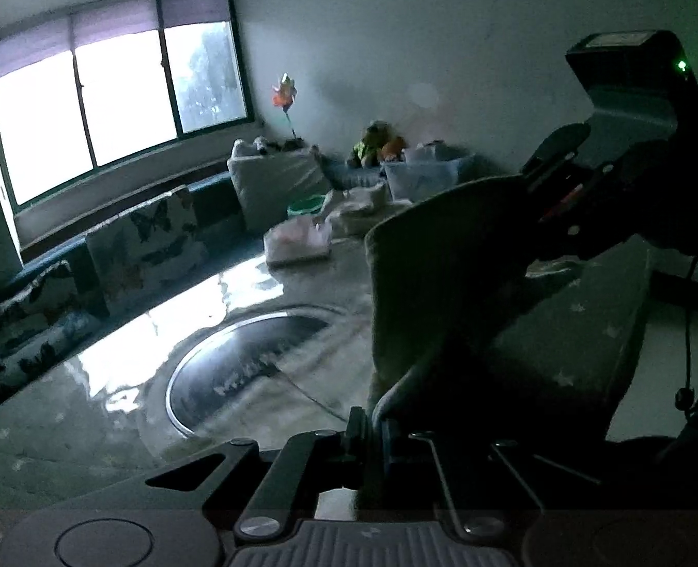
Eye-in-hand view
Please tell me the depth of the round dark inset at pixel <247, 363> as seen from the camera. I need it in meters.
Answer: 0.436
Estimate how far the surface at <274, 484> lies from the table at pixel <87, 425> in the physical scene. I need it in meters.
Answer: 0.456
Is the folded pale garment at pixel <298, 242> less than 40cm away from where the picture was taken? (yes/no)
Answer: No
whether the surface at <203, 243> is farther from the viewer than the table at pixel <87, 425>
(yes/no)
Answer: Yes
